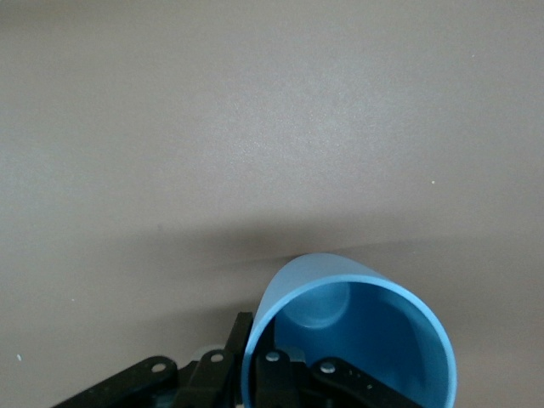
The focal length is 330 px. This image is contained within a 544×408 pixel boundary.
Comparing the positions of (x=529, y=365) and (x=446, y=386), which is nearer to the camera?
(x=446, y=386)

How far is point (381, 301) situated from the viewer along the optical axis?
180 millimetres

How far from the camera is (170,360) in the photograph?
11.5 cm

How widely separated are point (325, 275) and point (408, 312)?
0.051 m

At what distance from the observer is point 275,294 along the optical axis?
0.447 feet

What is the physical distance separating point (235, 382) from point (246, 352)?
1.3cm

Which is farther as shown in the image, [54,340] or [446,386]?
[54,340]

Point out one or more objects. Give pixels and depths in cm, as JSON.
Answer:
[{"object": "cup", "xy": [353, 336], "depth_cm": 19.2}]

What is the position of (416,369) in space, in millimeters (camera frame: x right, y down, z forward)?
(62, 71, 144)

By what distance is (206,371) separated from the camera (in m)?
0.109

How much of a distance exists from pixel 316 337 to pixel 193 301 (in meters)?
0.080

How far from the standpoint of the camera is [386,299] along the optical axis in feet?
0.564

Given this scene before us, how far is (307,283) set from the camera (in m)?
0.122

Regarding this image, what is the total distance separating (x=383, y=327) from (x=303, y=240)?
6.6 centimetres

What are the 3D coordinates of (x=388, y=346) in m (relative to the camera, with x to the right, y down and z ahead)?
(0.058, 0.070, 0.166)

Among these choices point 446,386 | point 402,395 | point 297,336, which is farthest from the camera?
point 297,336

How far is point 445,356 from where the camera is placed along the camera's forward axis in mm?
124

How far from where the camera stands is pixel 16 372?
215mm
